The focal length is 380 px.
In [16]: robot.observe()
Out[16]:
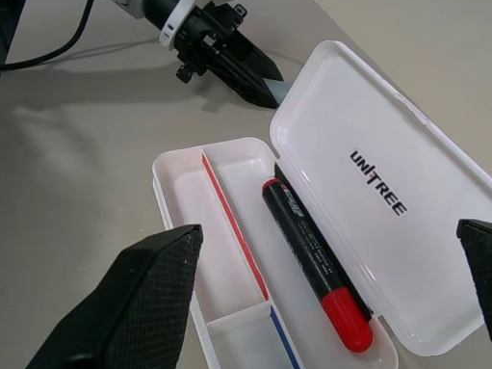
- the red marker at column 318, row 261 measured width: 17 mm
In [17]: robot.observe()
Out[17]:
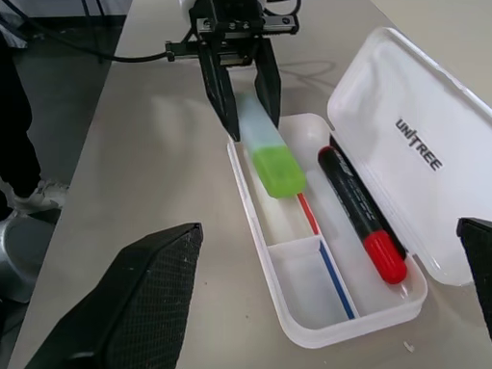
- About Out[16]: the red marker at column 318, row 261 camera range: 219 mm
